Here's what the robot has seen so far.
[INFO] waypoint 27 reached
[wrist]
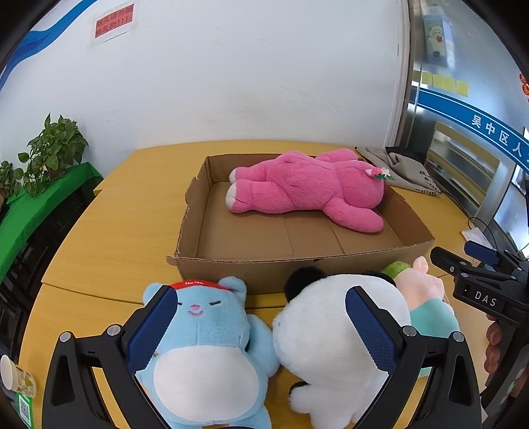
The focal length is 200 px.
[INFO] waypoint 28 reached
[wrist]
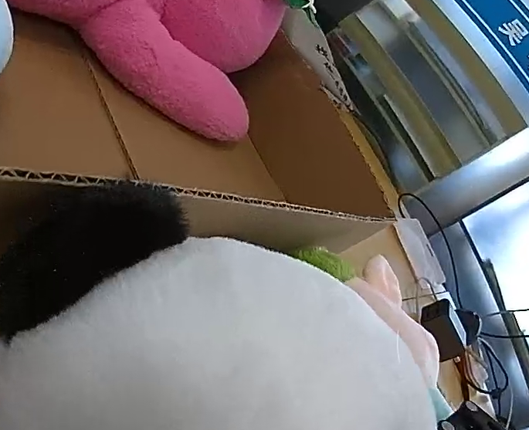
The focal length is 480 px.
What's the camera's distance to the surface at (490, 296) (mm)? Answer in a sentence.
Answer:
The surface at (490, 296) is at a depth of 817 mm.
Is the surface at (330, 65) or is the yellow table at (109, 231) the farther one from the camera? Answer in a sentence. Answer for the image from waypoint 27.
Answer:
Out of the surface at (330, 65) and the yellow table at (109, 231), the one further from the camera is the surface at (330, 65).
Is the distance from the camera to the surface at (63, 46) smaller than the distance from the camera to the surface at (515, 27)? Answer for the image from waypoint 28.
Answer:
yes
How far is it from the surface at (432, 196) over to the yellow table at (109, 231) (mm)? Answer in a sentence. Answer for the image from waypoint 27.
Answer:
The surface at (432, 196) and the yellow table at (109, 231) sit about 1076 mm from each other.
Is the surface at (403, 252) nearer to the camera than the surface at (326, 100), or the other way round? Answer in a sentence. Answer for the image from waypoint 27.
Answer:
Looking at the surface at (326, 100) and the surface at (403, 252), what sits nearer the lens is the surface at (403, 252).
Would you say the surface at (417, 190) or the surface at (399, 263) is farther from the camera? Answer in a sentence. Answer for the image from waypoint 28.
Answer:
Of the surface at (417, 190) and the surface at (399, 263), the camera is farther from the surface at (417, 190).
